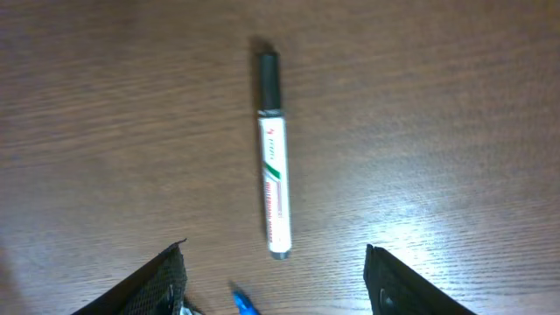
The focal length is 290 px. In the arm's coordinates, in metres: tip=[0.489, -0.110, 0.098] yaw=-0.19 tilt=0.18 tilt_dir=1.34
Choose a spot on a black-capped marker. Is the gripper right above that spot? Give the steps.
Black-capped marker: at (273, 157)
Where the gripper would land: (276, 176)
Gap right in the picture ≈ -0.002 m
Gap up in the picture ≈ 0.012 m
Picture right, in the arm's axes = (cos(yaw), sin(yaw)) = (cos(-0.19), sin(-0.19)) = (0.982, -0.189)
Picture up, in the arm's axes = (-sin(yaw), cos(yaw)) = (0.189, 0.982)
Move = gap right × picture right + gap up × picture up = -0.002 × (0.982, -0.189) + 0.012 × (0.189, 0.982) = (0.000, 0.012) m
Goal = tip + move = (0.489, -0.110) + (0.000, 0.012) = (0.489, -0.098) m
Distance to move = √(0.000² + 0.012²) = 0.012 m
Lined up (within 0.02 m)? 0.012 < 0.02, so yes
